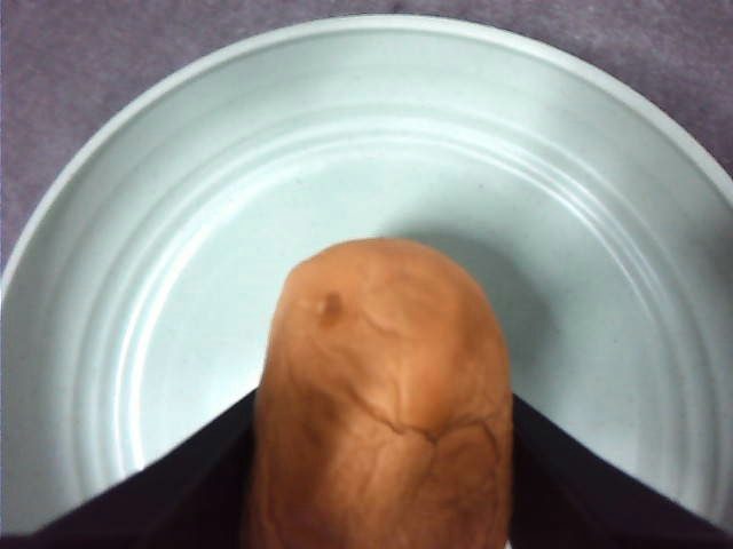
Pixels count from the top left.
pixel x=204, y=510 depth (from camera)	8.1 centimetres
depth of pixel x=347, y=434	8.4 centimetres
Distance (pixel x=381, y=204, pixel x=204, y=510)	8.4 centimetres
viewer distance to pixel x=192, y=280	14.5 centimetres
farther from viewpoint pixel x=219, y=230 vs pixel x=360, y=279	pixel x=219, y=230
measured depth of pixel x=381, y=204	13.8 centimetres
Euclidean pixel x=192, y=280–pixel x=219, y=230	1.6 centimetres
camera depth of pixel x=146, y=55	16.1 centimetres
